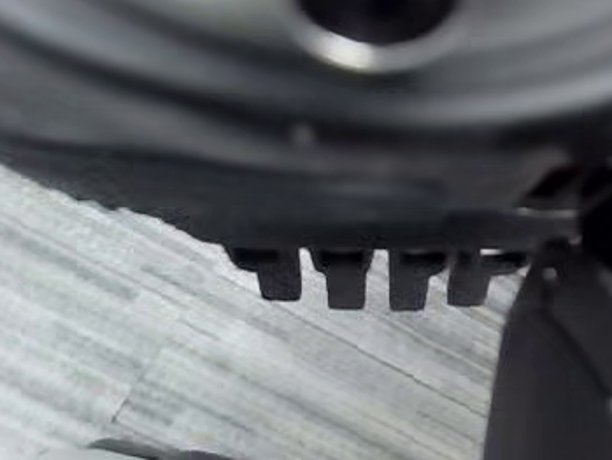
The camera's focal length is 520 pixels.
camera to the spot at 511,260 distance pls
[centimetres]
Around 10 centimetres.
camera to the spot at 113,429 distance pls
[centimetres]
Around 54 centimetres.
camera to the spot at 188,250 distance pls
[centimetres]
Around 61 centimetres.
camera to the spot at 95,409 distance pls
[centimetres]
Around 55 centimetres.
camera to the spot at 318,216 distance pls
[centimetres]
Around 7 centimetres.
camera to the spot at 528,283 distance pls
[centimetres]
Around 6 centimetres.
